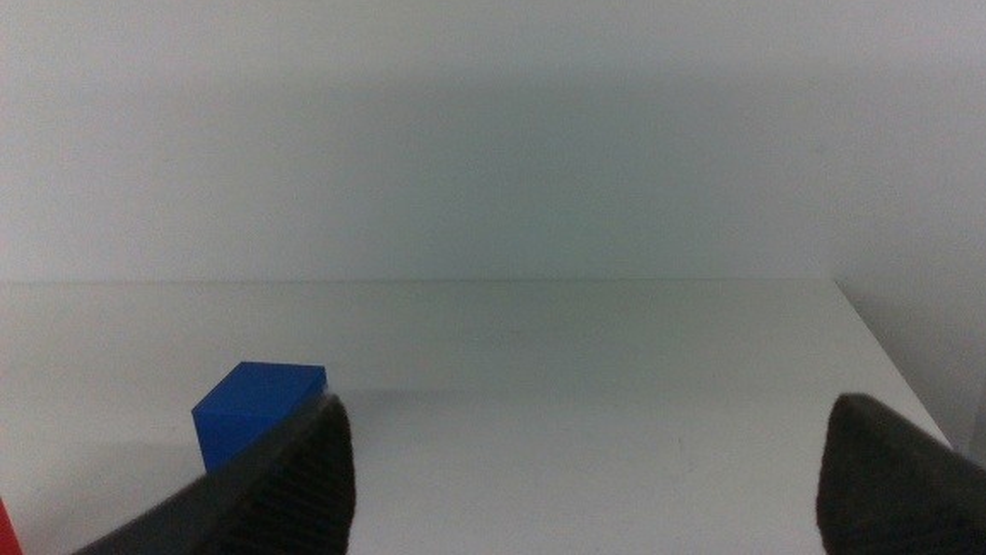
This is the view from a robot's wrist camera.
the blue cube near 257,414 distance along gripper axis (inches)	9.2
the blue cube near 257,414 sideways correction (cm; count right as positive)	-15.0
